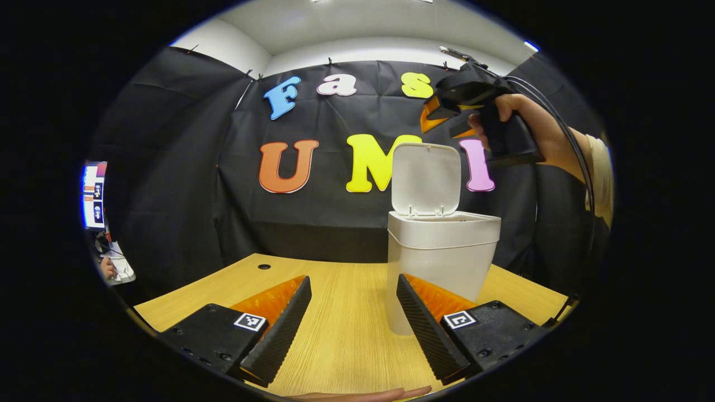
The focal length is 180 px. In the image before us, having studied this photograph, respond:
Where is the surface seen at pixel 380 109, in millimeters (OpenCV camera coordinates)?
(120, -537, 765)

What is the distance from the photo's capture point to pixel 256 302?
0.288 ft

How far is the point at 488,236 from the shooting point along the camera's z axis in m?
0.214

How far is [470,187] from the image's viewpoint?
27.39 inches

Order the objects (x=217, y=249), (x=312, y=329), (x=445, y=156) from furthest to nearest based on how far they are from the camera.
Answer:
(x=217, y=249) > (x=445, y=156) > (x=312, y=329)

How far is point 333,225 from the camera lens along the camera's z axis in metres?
0.709

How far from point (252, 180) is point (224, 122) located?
1.452 feet

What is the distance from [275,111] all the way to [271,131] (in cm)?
14.1

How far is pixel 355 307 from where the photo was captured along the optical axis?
1.228ft

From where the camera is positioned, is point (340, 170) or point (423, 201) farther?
point (340, 170)

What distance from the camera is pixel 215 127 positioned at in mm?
627

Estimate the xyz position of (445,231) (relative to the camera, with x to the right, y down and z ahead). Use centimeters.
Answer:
(12.1, 4.1, 21.8)

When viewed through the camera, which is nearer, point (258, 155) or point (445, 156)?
point (445, 156)

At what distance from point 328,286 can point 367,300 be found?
0.131 meters

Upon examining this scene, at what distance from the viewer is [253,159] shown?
0.738 meters

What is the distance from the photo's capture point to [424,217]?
393 mm

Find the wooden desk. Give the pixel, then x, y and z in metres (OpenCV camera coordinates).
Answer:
(341, 335), at (-0.029, 0.293, 0.264)

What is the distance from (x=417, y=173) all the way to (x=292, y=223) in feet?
1.814
